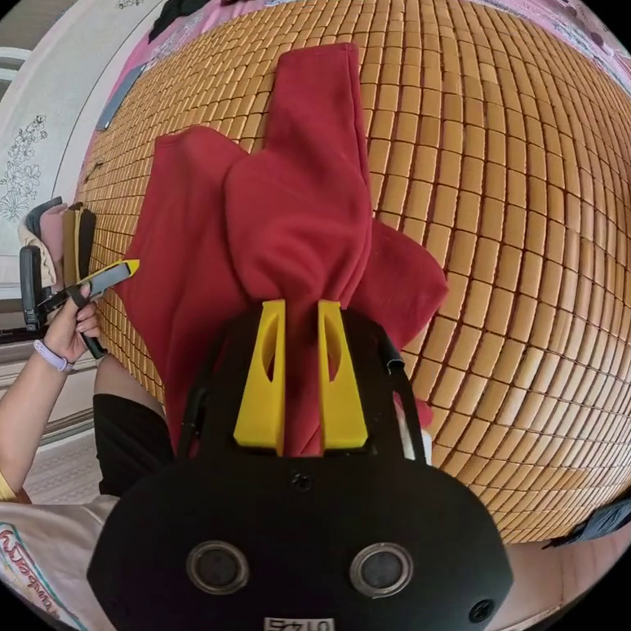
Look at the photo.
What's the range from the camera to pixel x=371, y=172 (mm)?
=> 201 mm
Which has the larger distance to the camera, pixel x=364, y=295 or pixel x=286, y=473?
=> pixel x=364, y=295
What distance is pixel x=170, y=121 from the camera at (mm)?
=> 288 mm
